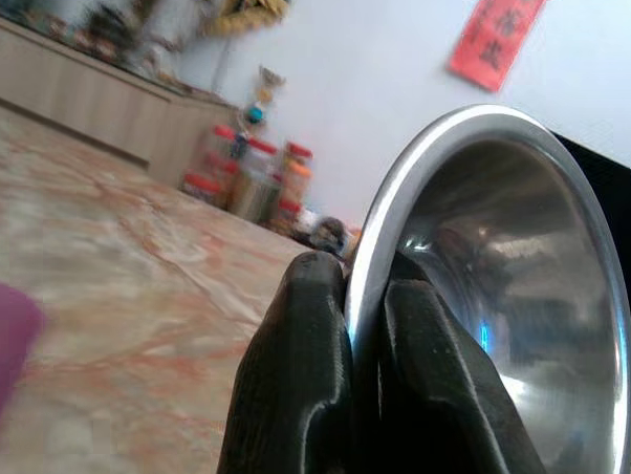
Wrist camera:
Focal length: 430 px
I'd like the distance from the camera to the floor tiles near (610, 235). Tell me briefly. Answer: I can't spot any floor tiles.
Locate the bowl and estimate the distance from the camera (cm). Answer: (500, 287), 15.3cm
